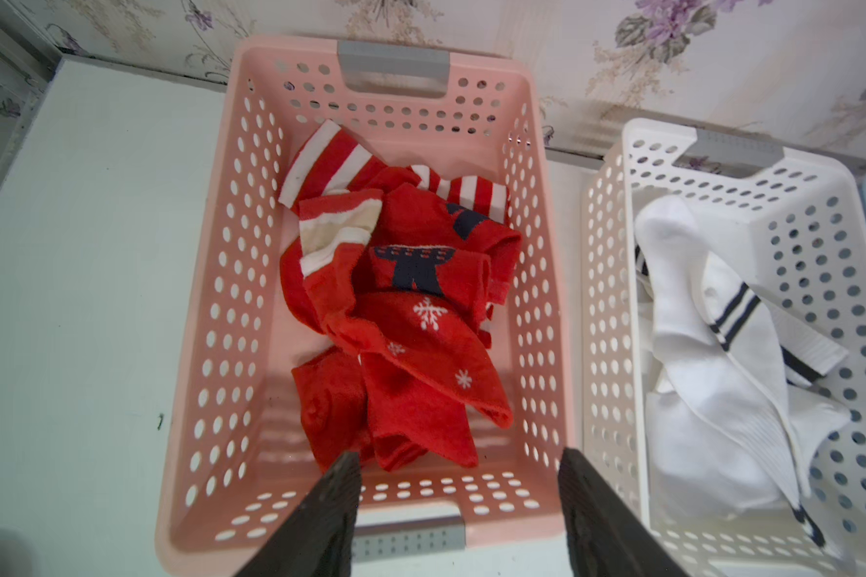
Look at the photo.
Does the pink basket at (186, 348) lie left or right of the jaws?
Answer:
Easy: left.
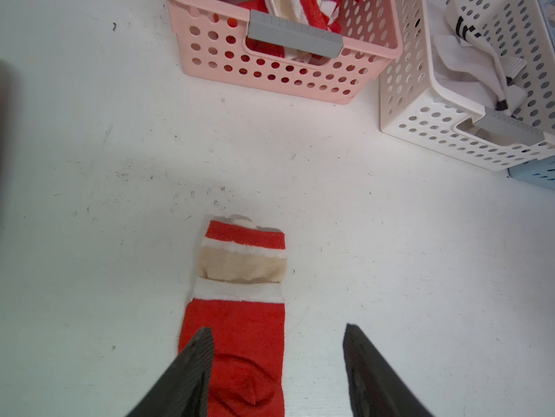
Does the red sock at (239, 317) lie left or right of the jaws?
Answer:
Easy: left.
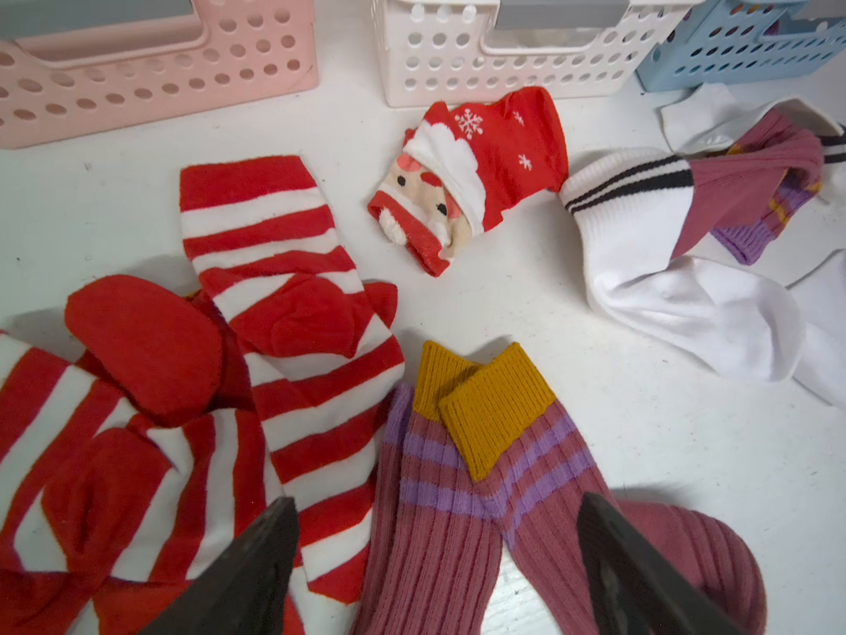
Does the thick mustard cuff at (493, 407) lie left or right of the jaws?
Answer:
Easy: right.
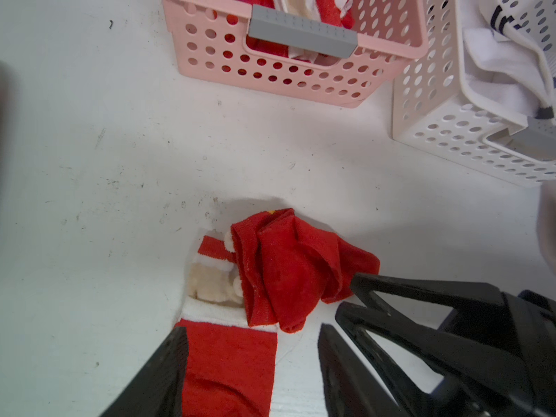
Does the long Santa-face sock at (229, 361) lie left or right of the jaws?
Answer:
Easy: left.
